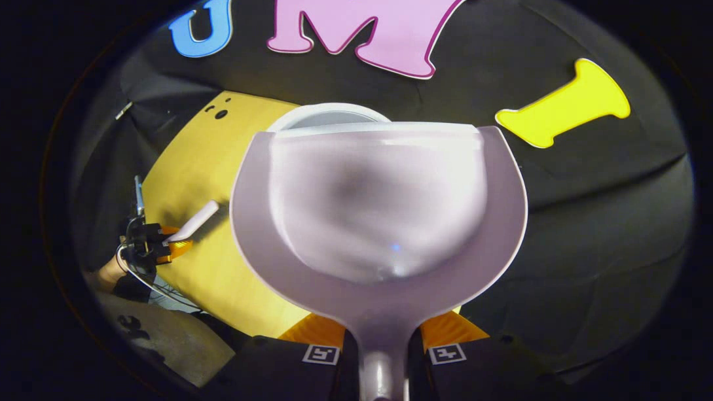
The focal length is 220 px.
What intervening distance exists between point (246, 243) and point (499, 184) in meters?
0.189

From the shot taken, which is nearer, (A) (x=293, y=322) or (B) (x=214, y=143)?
(A) (x=293, y=322)

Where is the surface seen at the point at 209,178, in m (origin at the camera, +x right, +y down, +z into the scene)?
(-0.437, -0.075, 0.503)

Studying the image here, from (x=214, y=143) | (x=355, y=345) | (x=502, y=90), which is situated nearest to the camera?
(x=355, y=345)

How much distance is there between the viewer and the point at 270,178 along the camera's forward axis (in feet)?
0.557

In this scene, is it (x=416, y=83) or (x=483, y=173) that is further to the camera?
(x=416, y=83)

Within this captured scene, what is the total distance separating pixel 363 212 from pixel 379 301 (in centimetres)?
7.6

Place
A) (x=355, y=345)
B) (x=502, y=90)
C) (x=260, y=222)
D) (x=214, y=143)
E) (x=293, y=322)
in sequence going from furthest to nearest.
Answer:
1. (x=214, y=143)
2. (x=293, y=322)
3. (x=502, y=90)
4. (x=260, y=222)
5. (x=355, y=345)

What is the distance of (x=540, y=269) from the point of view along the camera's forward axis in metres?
0.431

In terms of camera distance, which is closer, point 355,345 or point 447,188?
point 355,345

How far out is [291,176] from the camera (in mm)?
172

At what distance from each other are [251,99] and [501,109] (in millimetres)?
822

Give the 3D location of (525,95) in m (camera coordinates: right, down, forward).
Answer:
(0.278, -0.207, 0.223)

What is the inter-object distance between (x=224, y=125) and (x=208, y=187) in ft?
0.935

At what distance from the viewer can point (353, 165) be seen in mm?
167

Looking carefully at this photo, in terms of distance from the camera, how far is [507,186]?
0.125 m

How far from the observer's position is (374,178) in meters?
0.164

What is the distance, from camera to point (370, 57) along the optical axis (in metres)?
0.299

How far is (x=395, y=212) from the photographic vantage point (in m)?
0.158

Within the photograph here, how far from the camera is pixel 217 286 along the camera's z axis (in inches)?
15.47

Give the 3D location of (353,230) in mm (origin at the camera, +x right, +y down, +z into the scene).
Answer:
(-2, 26, 158)

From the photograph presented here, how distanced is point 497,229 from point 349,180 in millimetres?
121
